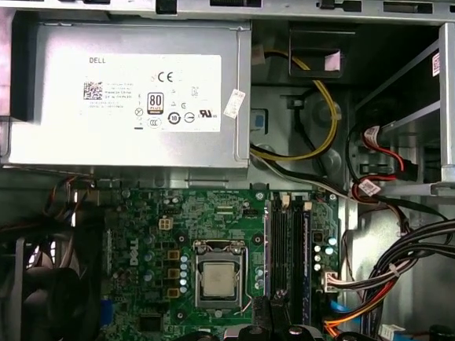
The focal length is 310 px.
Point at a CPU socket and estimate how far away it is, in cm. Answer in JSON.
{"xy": [221, 271], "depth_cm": 30.2}
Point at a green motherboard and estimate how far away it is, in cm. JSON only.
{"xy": [189, 255], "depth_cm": 30.7}
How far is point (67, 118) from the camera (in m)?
0.17
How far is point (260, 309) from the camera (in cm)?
12.9
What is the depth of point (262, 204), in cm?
31.2
